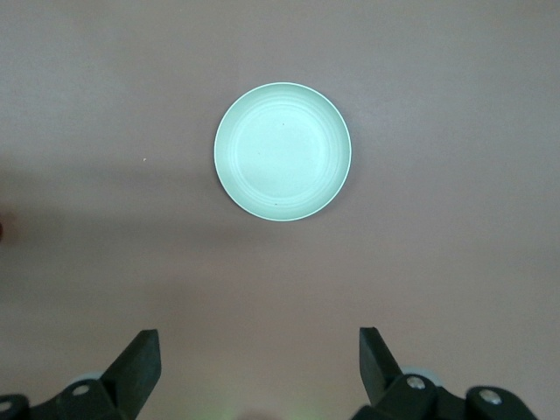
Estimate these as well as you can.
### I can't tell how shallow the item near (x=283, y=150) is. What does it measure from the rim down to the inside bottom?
1.5 cm

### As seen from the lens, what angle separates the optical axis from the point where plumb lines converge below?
11°

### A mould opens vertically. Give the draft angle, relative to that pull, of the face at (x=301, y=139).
89°

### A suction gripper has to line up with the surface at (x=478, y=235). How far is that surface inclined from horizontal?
0°

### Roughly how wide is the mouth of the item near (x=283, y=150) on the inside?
21.1 cm

